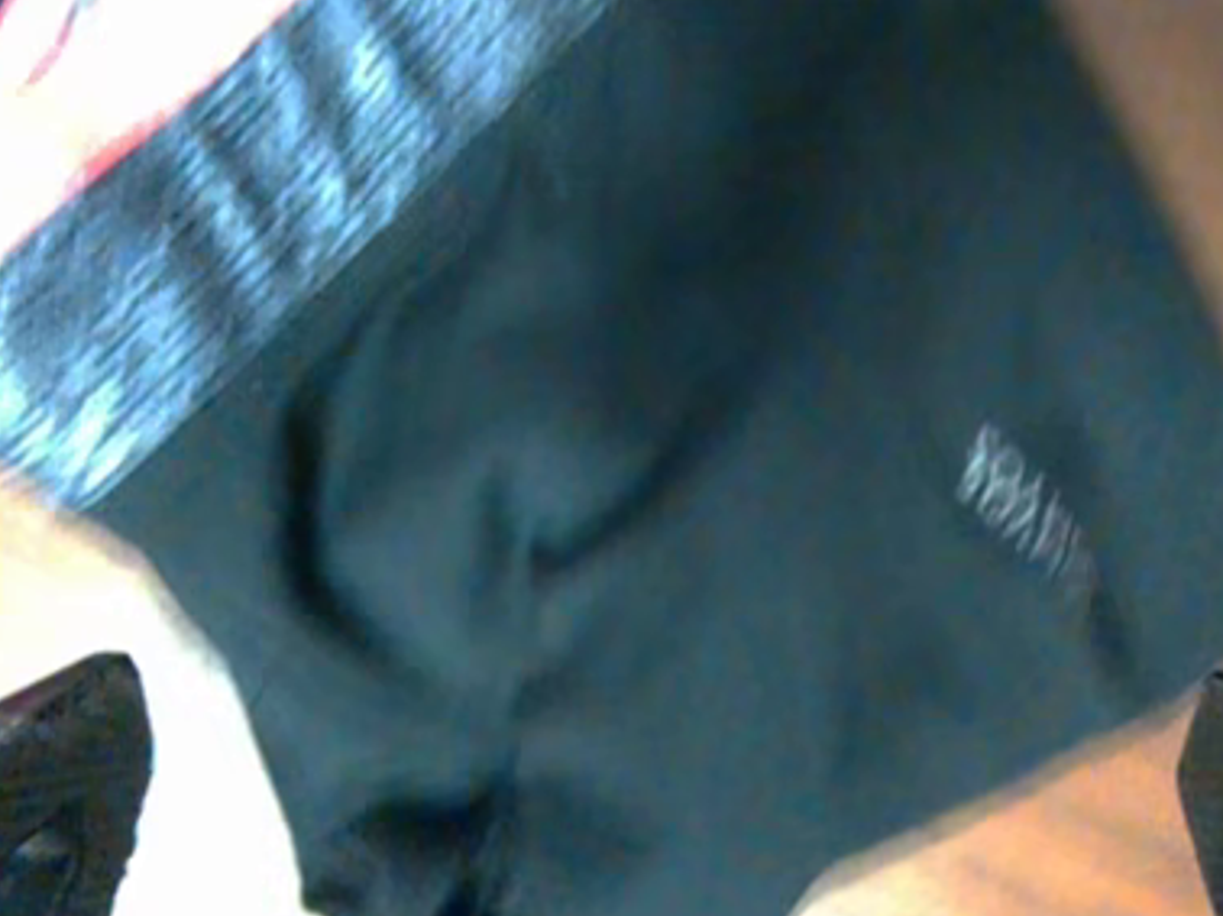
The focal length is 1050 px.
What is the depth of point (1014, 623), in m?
0.217
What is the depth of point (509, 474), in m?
0.215
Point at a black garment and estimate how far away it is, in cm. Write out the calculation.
Location: (622, 561)
Edge pixels: (246, 699), (1127, 166)
Span in the image = sqrt((1127 - 246)^2 + (699 - 166)^2) = 1030 px
Real span: about 21.5 cm
Distance from the camera = focal length * real span / span in the image = 1050 * 21.5 / 1030 = 21.9 cm
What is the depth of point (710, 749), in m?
0.218
